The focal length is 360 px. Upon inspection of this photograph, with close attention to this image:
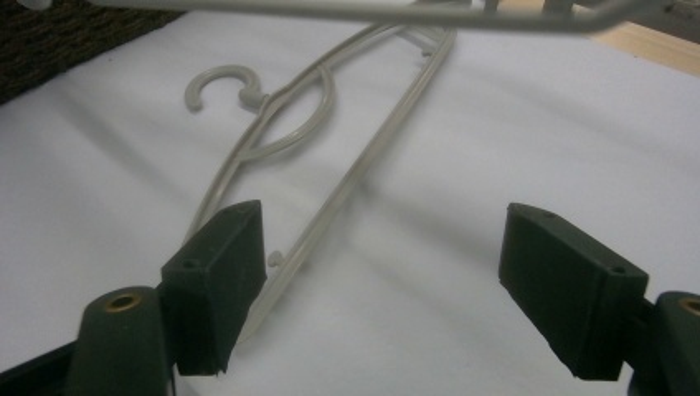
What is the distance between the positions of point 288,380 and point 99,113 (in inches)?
10.74

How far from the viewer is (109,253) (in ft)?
0.76

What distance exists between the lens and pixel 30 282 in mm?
222

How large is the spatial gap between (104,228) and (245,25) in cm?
24.1

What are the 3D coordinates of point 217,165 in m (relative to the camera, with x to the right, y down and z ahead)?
(-0.099, -0.024, 0.269)

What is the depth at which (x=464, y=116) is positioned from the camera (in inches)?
11.35

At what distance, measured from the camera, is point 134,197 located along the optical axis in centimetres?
25.5

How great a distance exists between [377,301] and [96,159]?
0.24 meters

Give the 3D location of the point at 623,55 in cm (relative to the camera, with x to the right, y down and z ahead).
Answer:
(24.8, -12.9, 32.2)

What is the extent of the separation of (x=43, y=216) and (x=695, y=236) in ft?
1.41

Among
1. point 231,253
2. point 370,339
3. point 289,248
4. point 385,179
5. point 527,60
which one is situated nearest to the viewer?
point 231,253

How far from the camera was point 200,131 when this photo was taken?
11.37 inches

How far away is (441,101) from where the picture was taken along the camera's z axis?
0.30 m

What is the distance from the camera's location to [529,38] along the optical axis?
1.117 feet

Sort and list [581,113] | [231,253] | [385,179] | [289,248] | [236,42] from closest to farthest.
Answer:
1. [231,253]
2. [289,248]
3. [385,179]
4. [581,113]
5. [236,42]

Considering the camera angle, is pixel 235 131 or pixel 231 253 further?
pixel 235 131

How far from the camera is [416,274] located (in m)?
0.22

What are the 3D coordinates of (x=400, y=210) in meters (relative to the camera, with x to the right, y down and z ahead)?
(0.034, 0.008, 0.243)

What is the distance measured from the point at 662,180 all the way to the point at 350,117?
227mm

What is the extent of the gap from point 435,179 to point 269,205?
0.12m

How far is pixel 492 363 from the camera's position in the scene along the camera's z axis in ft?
0.62

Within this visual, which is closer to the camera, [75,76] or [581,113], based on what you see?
[581,113]

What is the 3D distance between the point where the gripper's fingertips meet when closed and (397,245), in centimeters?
12.1

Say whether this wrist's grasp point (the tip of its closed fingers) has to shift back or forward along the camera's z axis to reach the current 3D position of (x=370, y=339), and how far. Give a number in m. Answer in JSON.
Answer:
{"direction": "forward", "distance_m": 0.086}

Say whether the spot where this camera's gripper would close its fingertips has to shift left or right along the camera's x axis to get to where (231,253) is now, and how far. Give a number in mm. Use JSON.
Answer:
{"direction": "left", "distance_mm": 34}

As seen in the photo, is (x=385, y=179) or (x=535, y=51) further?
(x=535, y=51)

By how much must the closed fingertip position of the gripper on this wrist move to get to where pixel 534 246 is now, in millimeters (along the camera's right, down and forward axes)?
(36, 5, -25)
